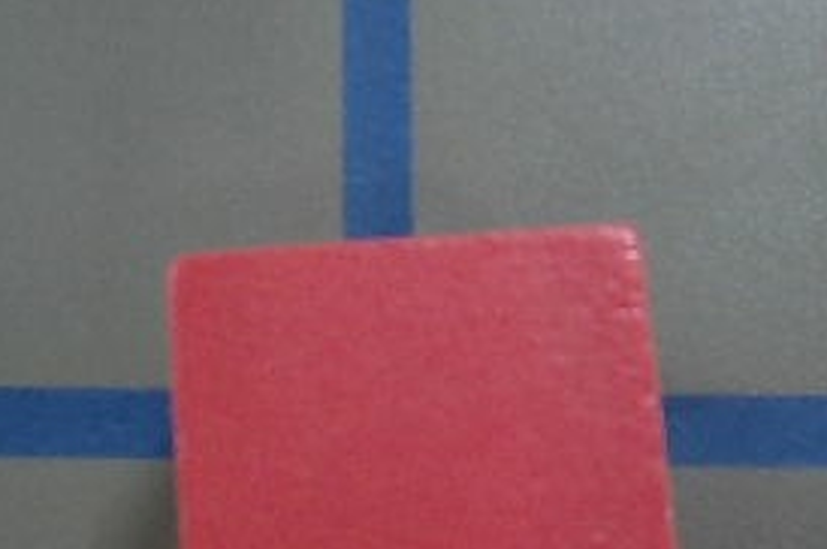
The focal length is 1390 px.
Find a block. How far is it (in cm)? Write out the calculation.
Position in the image: (427, 487)
Edges: (179, 489), (664, 457)
Size in pixels = sqrt((664 - 179)^2 + (489 - 457)^2) = 486 px
True size: about 5.1 cm
Depth = focal length * true size / size in pixels = 1390 * 5.1 / 486 = 14.6 cm
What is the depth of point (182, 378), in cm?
15.0
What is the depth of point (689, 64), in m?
0.201
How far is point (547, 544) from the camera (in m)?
0.145
